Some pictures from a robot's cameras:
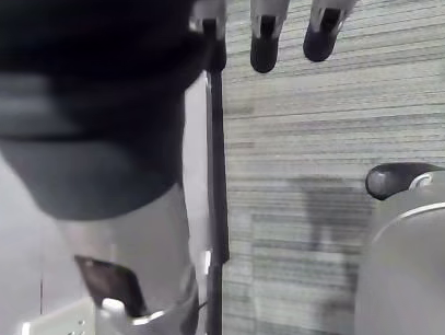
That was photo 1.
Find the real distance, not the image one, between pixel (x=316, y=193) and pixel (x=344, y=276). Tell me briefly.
I get 14.2 centimetres.
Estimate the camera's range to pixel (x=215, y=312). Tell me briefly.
I'd say 60.9 centimetres.
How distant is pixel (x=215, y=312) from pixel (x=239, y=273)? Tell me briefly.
roughly 8.0 centimetres
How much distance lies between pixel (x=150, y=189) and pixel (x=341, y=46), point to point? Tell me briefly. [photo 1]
I'd say 59.3 centimetres.
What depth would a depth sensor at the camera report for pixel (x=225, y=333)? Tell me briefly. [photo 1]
63.0 centimetres from the camera.
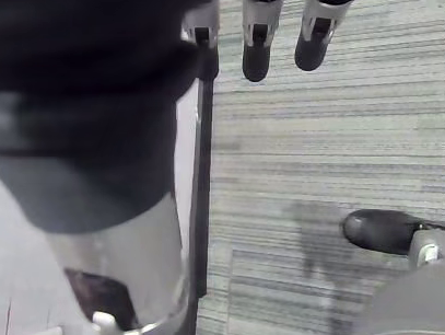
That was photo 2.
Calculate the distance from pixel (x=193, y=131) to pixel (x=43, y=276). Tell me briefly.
Roughly 37.1 centimetres.
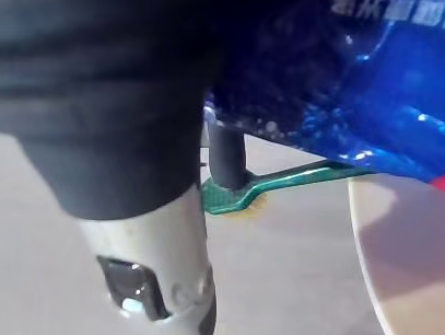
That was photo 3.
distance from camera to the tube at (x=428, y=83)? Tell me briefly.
It's 6.9 centimetres away.
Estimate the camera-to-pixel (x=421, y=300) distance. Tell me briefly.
The camera is 13.6 centimetres from pixel (x=421, y=300).
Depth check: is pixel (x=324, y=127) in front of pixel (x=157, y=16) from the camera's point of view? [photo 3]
no
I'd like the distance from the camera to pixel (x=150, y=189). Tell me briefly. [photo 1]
About 5.8 centimetres.
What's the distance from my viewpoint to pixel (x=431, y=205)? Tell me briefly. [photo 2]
It's about 52.7 centimetres away.
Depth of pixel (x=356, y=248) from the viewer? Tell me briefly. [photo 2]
55.6 centimetres, roughly.
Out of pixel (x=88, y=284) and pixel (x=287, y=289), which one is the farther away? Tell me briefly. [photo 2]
Looks like pixel (x=287, y=289).
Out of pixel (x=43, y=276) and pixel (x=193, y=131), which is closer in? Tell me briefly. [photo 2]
Going with pixel (x=43, y=276).
